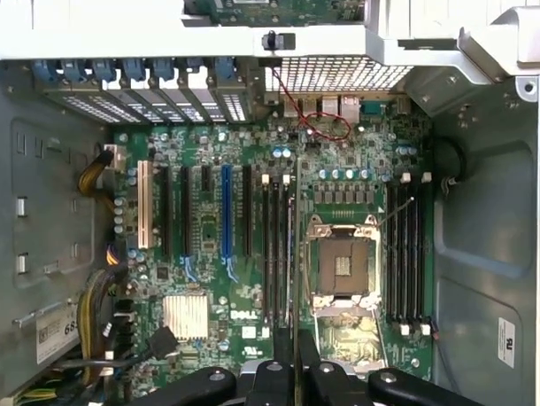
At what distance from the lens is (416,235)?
1.151ft

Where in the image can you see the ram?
(291,275)

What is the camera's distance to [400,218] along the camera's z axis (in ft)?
1.149

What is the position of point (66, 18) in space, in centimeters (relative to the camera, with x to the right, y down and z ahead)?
(-21.9, -19.9, 37.0)

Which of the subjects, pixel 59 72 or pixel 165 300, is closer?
pixel 59 72

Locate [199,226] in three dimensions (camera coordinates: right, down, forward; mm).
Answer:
(-72, 24, 354)

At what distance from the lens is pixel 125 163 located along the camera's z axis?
0.351 metres

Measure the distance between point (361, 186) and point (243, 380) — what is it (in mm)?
283

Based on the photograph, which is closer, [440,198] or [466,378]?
[466,378]

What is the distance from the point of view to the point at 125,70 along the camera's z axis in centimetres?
23.1

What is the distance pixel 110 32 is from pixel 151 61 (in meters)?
0.038

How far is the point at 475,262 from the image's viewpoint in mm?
283

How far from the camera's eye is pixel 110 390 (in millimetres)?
312

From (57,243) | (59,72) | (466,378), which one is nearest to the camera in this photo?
(59,72)

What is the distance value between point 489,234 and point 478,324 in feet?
0.246

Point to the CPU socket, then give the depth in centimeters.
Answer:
(343, 267), 35.2 centimeters

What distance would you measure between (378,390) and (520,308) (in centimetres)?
19.2

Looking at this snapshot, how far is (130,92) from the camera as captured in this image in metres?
0.253

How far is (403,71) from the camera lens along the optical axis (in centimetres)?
26.9
